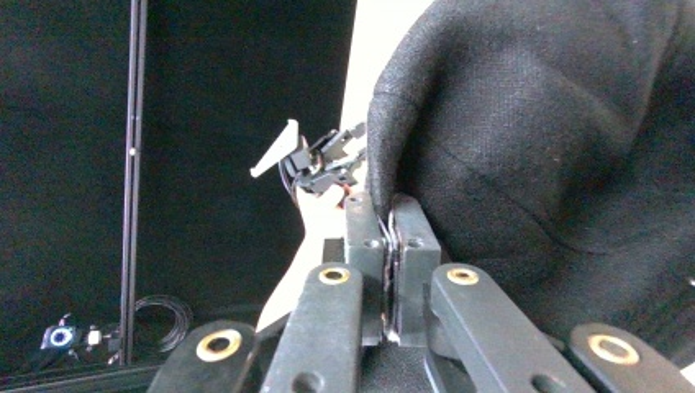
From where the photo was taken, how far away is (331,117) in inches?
56.02

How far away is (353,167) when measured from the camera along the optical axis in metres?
0.471

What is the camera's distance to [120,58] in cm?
106.7

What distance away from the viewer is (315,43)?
51.68 inches

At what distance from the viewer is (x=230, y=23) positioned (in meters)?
1.179

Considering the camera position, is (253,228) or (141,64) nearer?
(141,64)

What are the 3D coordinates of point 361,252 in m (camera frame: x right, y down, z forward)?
(0.003, 0.013, 0.084)

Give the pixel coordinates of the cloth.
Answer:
[541,148]

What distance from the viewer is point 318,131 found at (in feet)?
4.646

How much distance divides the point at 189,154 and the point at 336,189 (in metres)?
0.942

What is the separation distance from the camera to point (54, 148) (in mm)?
1065

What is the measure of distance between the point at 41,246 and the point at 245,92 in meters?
0.818

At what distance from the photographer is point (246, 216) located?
139.5 cm

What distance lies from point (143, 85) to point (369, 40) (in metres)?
0.819

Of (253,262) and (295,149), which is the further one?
(253,262)

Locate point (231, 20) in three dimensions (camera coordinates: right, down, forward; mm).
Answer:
(-382, -585, 1178)

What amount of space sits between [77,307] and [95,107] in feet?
2.272

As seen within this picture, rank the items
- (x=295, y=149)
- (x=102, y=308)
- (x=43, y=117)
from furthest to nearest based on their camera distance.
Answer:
1. (x=102, y=308)
2. (x=43, y=117)
3. (x=295, y=149)
